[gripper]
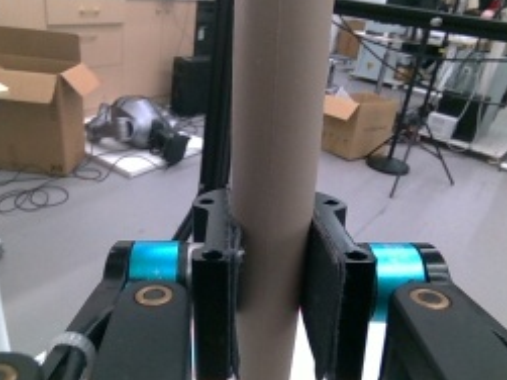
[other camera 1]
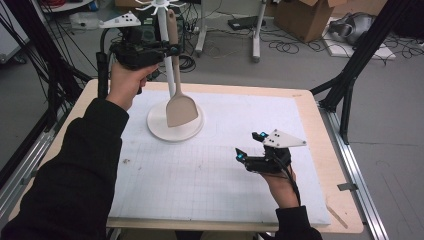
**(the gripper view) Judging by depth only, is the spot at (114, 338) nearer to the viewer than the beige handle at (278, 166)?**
Yes

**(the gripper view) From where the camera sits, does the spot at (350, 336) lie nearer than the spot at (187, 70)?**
Yes

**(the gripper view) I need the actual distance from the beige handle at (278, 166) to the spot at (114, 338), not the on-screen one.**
Roughly 0.044m

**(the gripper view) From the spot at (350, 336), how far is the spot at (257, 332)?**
Roughly 0.027m

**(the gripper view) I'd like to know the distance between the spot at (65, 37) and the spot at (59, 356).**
Roughly 2.447m

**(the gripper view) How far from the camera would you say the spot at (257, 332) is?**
Roughly 0.101m

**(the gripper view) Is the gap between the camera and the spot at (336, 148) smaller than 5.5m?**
Yes

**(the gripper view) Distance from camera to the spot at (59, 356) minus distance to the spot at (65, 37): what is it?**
Roughly -2.120m

